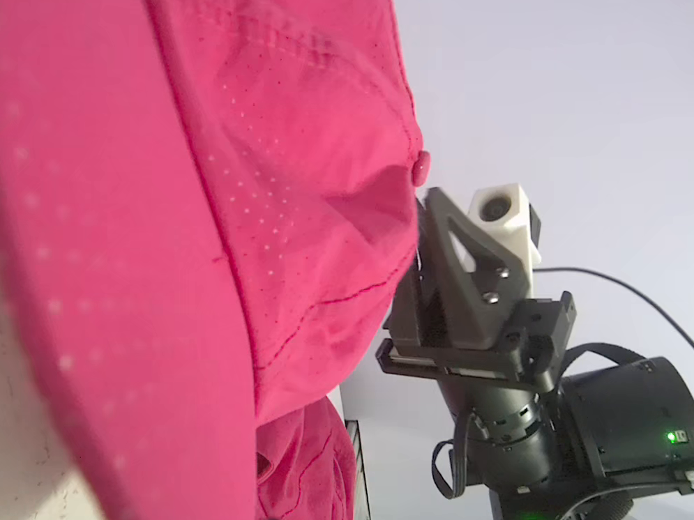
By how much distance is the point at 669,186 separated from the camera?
0.616m

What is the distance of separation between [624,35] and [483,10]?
0.486 feet

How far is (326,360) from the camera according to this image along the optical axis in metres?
0.134

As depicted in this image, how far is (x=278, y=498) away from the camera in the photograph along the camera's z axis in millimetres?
320

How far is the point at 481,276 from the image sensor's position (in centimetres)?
29.2

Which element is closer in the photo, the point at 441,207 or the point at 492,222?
the point at 441,207

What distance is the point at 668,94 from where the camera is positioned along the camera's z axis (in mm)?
599

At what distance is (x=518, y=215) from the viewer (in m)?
0.338

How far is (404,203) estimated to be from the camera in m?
0.158

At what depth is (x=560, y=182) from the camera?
0.631m

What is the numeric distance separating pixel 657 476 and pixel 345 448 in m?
0.241

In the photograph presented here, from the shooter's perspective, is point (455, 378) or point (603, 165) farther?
point (603, 165)

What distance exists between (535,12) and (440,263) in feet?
1.491

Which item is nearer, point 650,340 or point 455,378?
point 455,378

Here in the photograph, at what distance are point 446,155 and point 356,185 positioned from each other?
1.739ft

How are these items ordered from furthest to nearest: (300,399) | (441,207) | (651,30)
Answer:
(651,30) > (441,207) > (300,399)

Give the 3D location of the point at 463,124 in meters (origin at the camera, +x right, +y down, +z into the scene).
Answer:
(0.136, -0.157, 0.633)

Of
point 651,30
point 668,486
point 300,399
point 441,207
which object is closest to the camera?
point 300,399

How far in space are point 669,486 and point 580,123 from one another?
0.409 m

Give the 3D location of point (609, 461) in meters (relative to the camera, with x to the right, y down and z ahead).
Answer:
(0.155, 0.116, 0.319)

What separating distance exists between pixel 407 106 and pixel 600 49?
543mm

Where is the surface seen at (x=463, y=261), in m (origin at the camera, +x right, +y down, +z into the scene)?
(0.065, 0.001, 0.296)

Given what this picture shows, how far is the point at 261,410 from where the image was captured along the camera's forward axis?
115 mm
